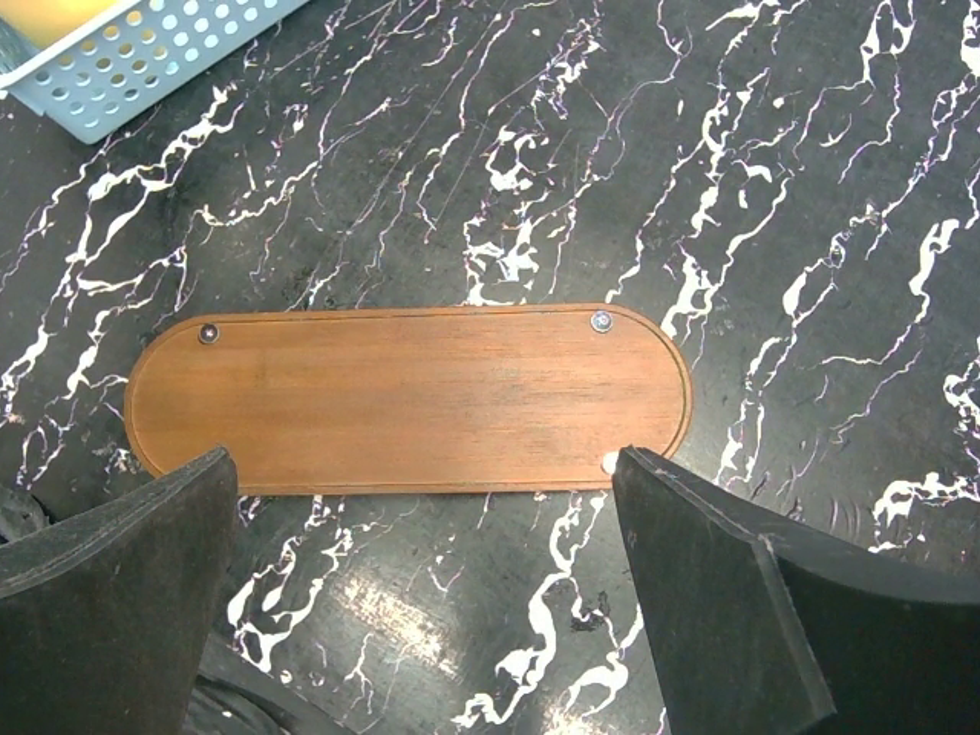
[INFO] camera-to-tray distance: 36.2 cm.
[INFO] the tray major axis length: 30.8 cm.
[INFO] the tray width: 10.1 cm.
